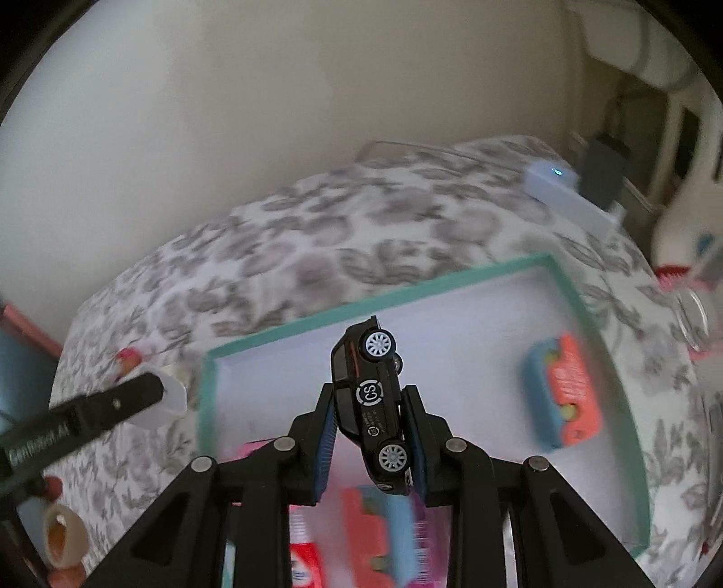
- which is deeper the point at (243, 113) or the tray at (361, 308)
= point at (243, 113)
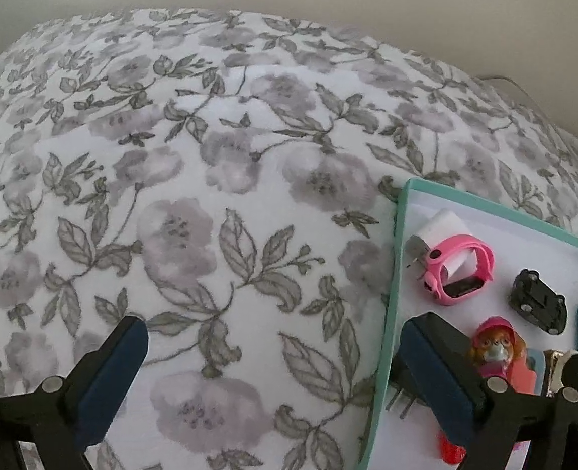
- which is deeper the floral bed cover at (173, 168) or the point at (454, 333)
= floral bed cover at (173, 168)
